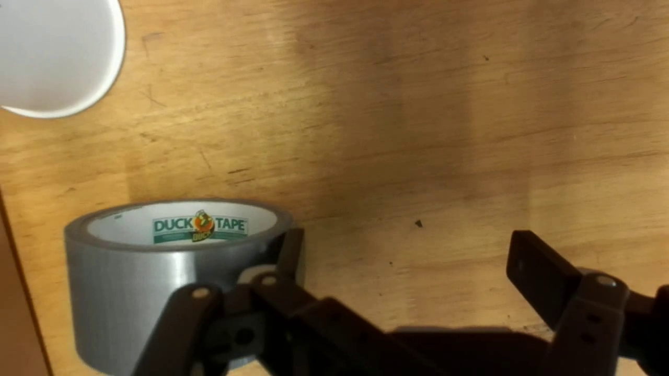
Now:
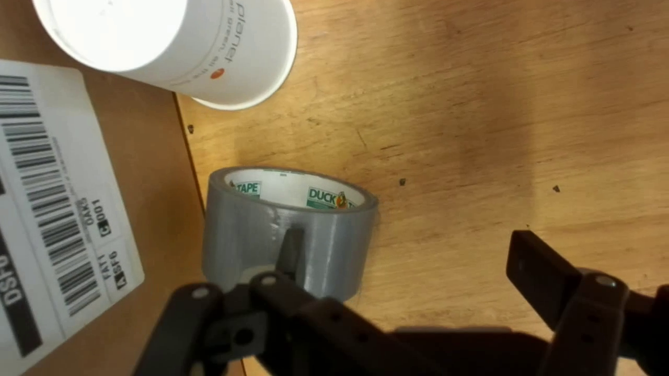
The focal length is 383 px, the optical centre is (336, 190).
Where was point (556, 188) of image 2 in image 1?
[418, 222]
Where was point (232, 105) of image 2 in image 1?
[46, 112]
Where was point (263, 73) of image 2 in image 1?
[68, 77]
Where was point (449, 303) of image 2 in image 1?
hidden
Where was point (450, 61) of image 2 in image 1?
[303, 79]
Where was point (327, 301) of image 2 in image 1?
on the gripper
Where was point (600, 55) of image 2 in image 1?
[459, 83]
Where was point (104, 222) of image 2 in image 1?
out of view
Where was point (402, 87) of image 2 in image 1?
[250, 104]
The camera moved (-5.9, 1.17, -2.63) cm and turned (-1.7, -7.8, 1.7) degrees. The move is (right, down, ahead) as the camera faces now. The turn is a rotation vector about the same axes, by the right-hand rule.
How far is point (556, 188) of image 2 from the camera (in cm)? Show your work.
In image 1: (418, 222)
Lens distortion: small
With the camera's turn undone = (418, 222) rotated by (1.7, 7.8, -1.7) degrees = (475, 208)
Shift in x = 475 - 556 = -81 px
Pixels from centre = 475 - 336 = 139 px
Depth = (focal length * move right - pixels from centre * move ahead) / shift = (383 * (-5.9) - 139 * (-2.63)) / (-81) = (-2259.7 - (-365.57)) / (-81) = -1894.13 / (-81) = 23.4 cm
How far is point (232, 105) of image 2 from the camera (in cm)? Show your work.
In image 1: (46, 112)
Lens distortion: small
With the camera's turn undone = (46, 112) rotated by (1.7, 7.8, -1.7) degrees = (117, 115)
Shift in x = 117 - 232 = -115 px
Pixels from centre = 117 - 336 = -219 px
Depth = (focal length * move right - pixels from centre * move ahead) / shift = (383 * (-5.9) - (-219) * (-2.63)) / (-115) = (-2259.7 - 575.97) / (-115) = -2835.67 / (-115) = 24.7 cm
